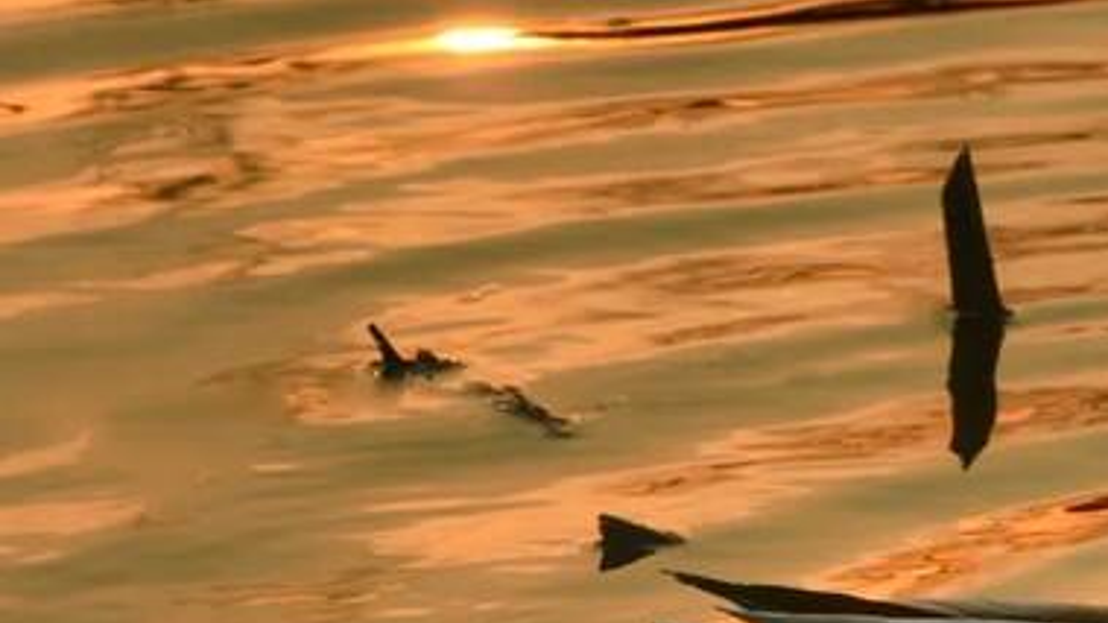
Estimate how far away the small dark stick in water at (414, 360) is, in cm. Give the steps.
Endpoints: (365, 329), (461, 373)
Physical size ≈ 22.0 cm
Size in the image = √((461 − 365)² + (373 − 329)²) = 106 px
Focal length ≈ 5560 px
Distance = focal length × physical size ÷ size in the image = 5560 × 22.0 ÷ 106 = 1154.0 cm
